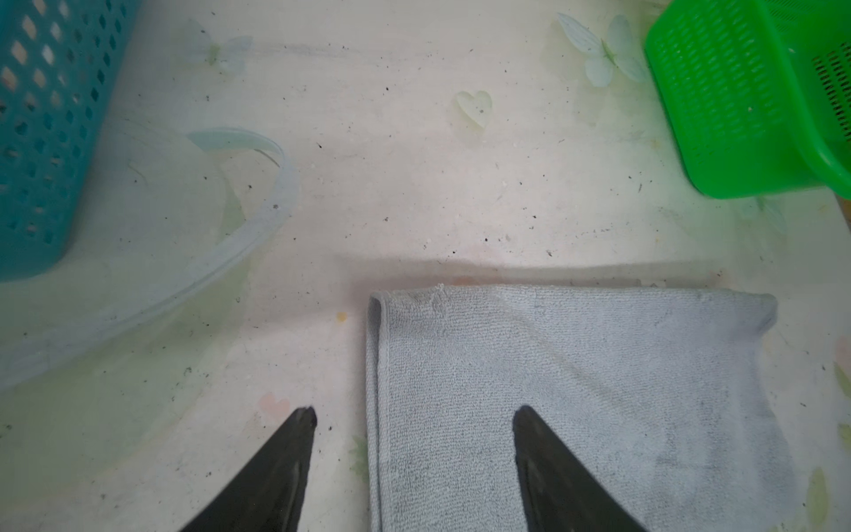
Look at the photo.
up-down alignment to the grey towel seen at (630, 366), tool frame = down by 9 centimetres
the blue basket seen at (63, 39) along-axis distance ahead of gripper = 10 centimetres
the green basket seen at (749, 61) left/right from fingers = right by 28 centimetres
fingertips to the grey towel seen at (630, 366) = 23 centimetres
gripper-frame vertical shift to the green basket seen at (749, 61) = up by 11 centimetres
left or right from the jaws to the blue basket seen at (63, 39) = left
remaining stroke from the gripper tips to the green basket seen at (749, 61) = 22 centimetres
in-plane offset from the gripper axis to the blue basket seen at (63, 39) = left by 15 centimetres and up by 11 centimetres
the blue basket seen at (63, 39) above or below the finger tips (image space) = above
